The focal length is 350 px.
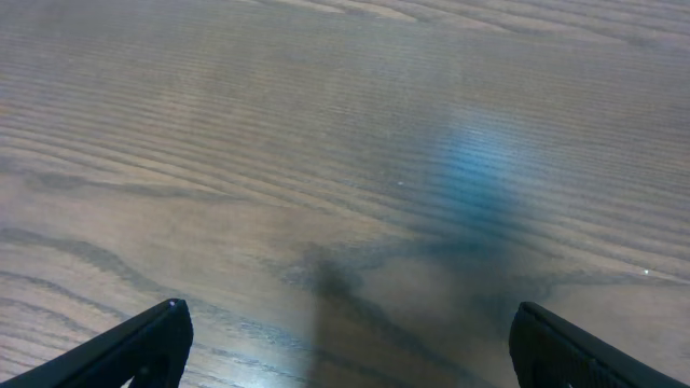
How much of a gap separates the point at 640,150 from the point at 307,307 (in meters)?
0.231

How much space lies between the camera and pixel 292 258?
0.204m

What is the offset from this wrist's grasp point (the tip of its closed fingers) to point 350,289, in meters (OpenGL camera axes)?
(0.003, -0.019, -0.099)

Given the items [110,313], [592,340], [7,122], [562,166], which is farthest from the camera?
[7,122]

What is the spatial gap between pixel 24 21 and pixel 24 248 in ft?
0.751

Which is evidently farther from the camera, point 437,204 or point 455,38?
point 455,38

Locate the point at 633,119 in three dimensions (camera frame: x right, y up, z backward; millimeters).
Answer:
(192, 51, -233)

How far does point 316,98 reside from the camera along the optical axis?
0.254 meters

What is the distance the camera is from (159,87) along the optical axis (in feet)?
0.878

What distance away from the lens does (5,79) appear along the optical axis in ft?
0.919

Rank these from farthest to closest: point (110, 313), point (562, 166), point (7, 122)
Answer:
point (7, 122)
point (562, 166)
point (110, 313)

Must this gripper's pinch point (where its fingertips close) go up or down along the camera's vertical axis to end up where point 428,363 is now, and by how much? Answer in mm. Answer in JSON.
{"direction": "down", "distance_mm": 52}

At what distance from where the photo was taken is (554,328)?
7.7 centimetres

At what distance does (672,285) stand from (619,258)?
2.7 cm

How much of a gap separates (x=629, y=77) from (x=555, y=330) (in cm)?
25.9

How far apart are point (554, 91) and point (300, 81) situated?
0.183m

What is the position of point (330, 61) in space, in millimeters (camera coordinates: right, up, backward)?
(-14, 102, -270)

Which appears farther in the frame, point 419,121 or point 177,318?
point 419,121

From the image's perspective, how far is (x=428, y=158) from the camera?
228 millimetres

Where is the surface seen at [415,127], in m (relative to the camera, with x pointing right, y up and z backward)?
(0.046, 0.046, -0.239)

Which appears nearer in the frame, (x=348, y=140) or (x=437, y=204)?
(x=437, y=204)

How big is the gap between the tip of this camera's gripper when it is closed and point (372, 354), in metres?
0.098

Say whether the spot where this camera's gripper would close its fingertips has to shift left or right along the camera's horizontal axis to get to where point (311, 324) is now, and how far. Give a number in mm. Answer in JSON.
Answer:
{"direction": "left", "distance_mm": 19}

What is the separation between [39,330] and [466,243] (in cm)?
24.5

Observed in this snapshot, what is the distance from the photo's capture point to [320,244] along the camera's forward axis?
0.207m

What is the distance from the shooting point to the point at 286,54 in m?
0.275

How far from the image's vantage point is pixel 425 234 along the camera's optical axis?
206 mm
